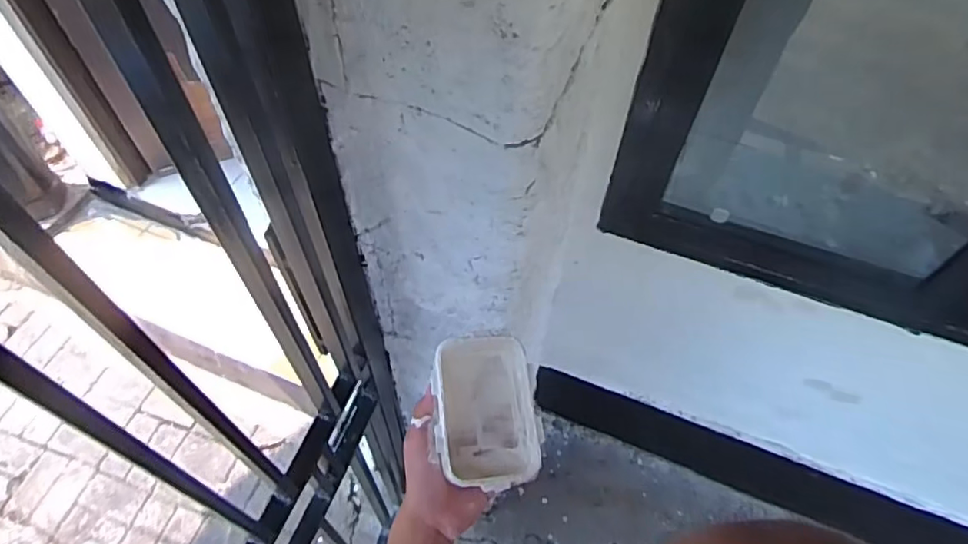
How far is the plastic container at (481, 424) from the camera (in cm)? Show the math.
Opposite edges: (487, 336), (487, 493)
Physical size ≈ 15.8 cm
Size in the image = 493 - 336 = 157 px
Focal length ≈ 590 px
Depth = focal length * physical size / size in the image = 590 * 15.8 / 157 = 59.4 cm
